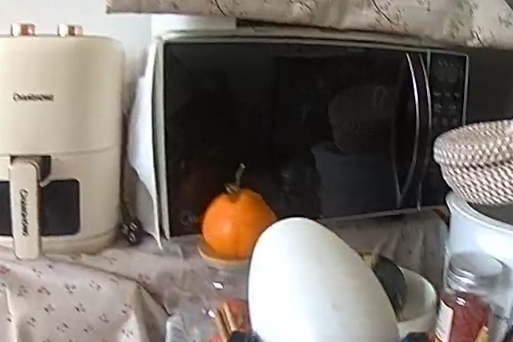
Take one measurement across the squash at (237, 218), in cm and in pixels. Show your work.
Real span: about 7.7 cm
Edge pixels: (213, 252), (256, 193)
Span in pixels = sqrt((256 - 213)^2 + (252 - 193)^2) = 73 px
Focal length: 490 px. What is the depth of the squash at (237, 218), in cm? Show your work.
Depth = focal length * real span / span in pixels = 490 * 7.7 / 73 = 51.7 cm
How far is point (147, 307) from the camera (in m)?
0.595
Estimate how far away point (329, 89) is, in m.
0.621
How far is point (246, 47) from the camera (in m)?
0.552
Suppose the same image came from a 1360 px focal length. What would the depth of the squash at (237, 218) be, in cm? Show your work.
Depth = focal length * real span / span in pixels = 1360 * 7.7 / 73 = 143.5 cm
